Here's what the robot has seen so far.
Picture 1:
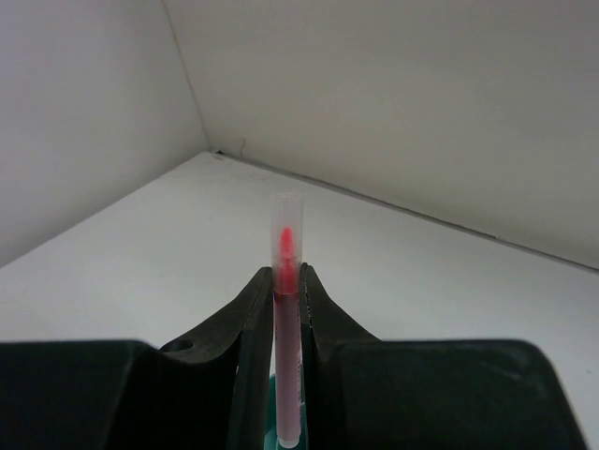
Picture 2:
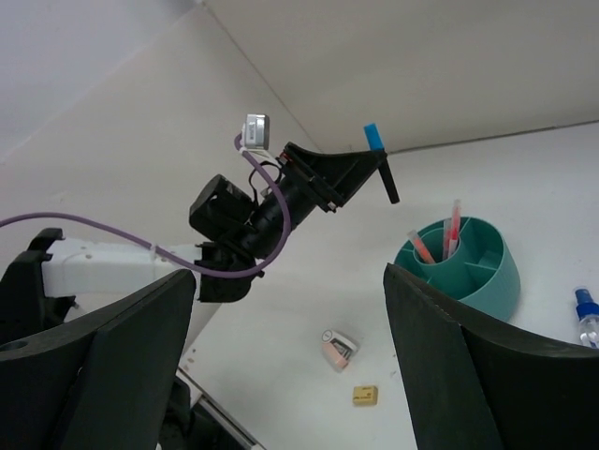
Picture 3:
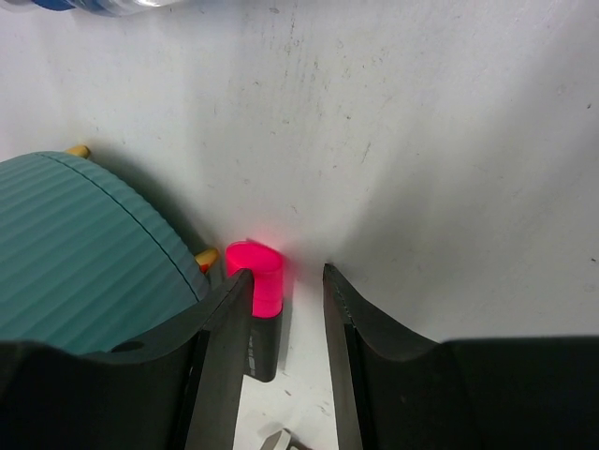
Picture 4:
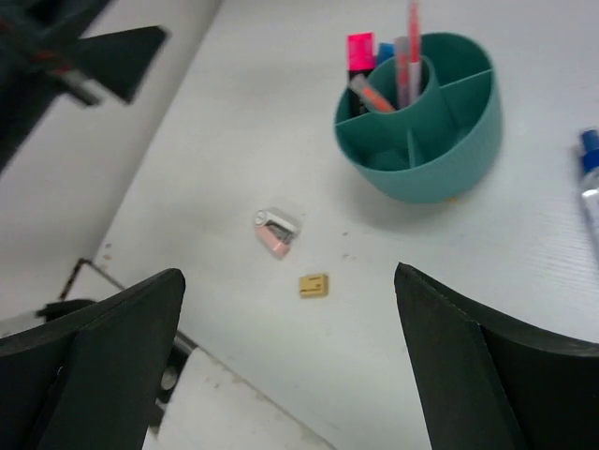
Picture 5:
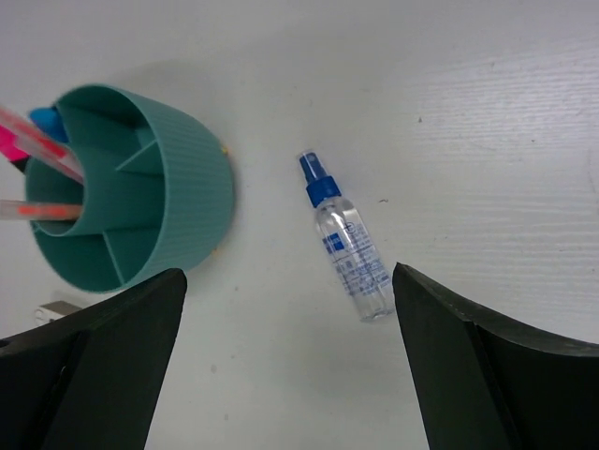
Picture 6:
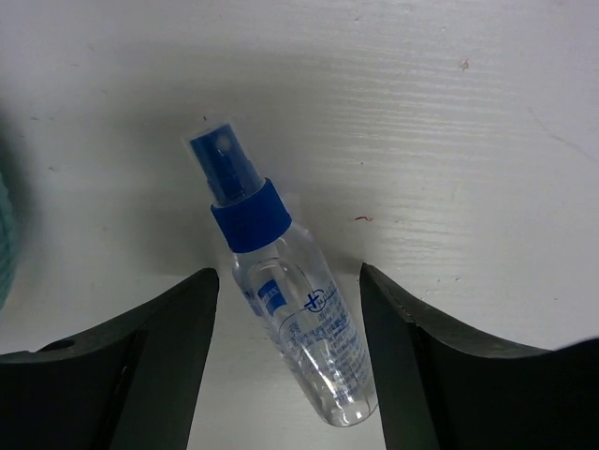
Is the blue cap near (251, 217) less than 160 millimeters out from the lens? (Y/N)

Y.

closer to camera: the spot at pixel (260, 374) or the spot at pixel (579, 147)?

The spot at pixel (579, 147).

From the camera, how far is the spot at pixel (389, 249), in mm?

150 millimeters.

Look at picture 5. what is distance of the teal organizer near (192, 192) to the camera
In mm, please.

251 millimeters.

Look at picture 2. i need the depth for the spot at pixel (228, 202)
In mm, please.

436 millimeters.

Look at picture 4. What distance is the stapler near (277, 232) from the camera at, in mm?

466 millimeters.

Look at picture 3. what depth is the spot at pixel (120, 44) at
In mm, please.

135 millimeters.

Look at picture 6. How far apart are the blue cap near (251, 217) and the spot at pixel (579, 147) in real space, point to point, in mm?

120 millimeters.

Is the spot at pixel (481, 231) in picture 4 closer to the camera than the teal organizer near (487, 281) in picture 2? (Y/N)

Y.

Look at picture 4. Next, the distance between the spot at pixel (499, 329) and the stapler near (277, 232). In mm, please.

393 millimeters.

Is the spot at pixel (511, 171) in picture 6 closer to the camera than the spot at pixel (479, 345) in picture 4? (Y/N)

N.

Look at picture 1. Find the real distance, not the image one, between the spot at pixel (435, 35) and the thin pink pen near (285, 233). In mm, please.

406 millimeters.

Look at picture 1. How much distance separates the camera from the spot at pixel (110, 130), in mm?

678 millimeters.

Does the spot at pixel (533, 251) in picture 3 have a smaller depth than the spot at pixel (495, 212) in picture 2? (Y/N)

Y.

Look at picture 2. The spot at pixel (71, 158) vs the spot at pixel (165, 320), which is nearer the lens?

The spot at pixel (165, 320).

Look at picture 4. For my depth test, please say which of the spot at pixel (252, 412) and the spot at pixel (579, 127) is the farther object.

The spot at pixel (252, 412).

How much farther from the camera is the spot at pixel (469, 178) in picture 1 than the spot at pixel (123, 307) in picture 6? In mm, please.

343 millimeters.

